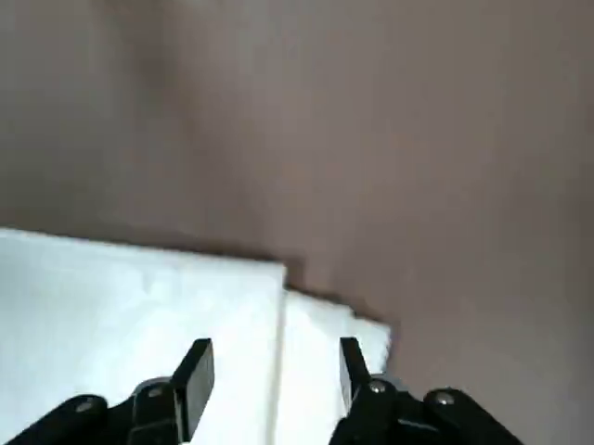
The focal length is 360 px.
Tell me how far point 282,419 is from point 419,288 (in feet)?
0.387

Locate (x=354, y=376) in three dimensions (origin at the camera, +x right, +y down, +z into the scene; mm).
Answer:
(18, 49, 114)

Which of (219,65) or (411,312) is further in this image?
(219,65)

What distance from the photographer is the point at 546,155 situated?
0.728 ft

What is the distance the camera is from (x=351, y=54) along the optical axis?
0.240 metres

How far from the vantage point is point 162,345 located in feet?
0.761

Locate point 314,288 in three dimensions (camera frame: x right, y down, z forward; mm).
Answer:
(10, 42, 232)

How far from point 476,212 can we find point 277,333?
14.6cm

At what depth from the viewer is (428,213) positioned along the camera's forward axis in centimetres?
22.7

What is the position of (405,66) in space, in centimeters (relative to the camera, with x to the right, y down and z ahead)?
(7.1, -10.4, 23.6)

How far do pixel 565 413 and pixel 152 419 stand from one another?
0.237 m

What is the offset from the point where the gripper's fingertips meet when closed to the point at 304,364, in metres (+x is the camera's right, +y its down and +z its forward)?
(0.013, 0.032, 0.065)

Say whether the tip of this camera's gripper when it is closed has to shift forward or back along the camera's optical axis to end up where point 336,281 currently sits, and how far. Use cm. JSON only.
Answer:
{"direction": "forward", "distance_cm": 7.5}

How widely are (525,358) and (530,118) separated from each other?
0.149 m

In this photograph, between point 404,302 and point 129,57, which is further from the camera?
point 129,57

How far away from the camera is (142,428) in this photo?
81 mm

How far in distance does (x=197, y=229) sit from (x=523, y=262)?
209 mm

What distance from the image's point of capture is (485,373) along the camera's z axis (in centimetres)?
21.7

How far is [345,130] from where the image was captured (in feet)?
0.777

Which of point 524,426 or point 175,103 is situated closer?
point 524,426

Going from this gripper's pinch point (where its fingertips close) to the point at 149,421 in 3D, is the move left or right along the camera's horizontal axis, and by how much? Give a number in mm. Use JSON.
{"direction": "left", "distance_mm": 27}

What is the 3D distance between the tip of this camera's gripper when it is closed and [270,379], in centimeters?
7.8

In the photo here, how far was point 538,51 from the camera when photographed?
0.227 metres

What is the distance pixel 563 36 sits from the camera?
0.226m

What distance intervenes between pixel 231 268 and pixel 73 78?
187 mm
